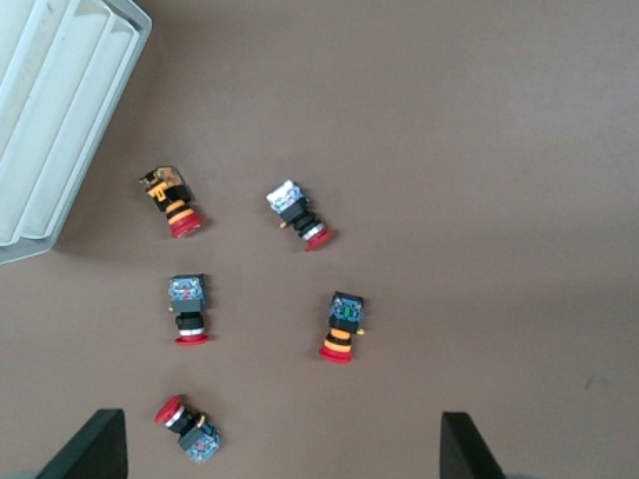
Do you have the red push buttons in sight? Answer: Yes
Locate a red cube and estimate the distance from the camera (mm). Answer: I don't see the red cube anywhere in the frame.
